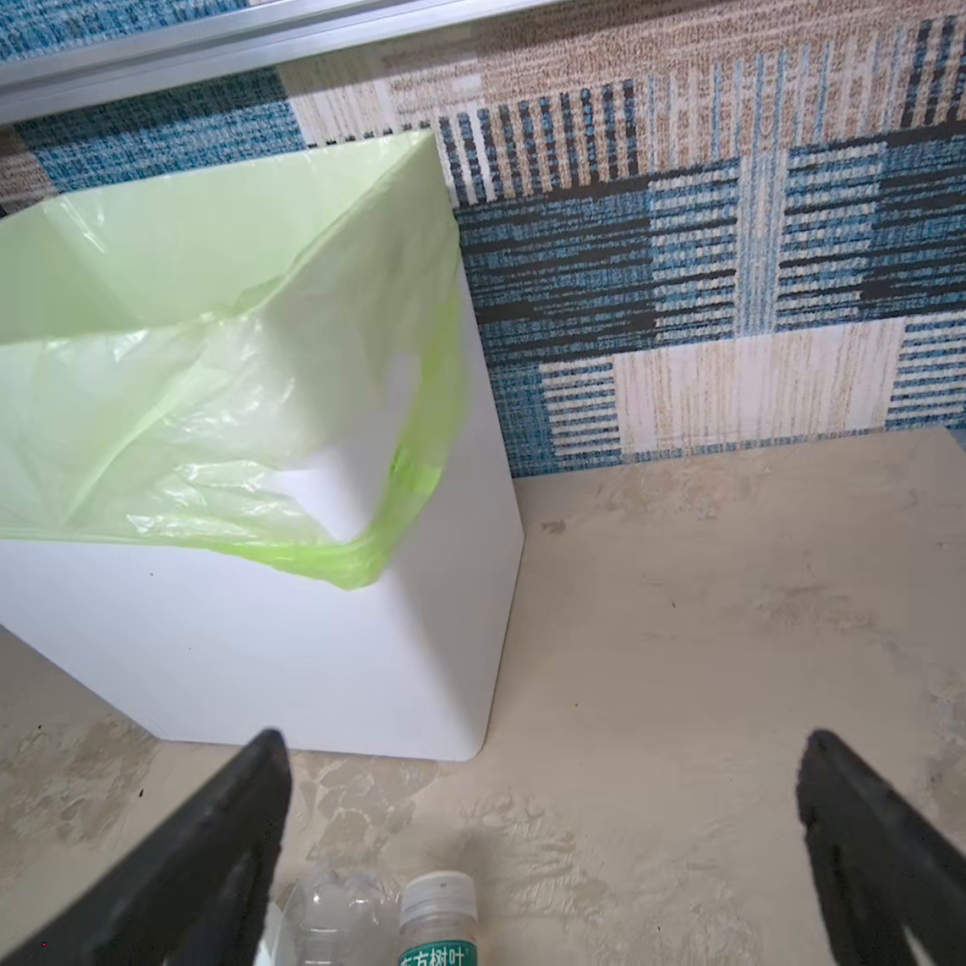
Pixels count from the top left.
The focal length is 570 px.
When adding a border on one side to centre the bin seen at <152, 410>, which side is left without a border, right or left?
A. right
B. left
A.
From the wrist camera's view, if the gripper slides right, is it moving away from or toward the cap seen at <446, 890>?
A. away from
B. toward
A.
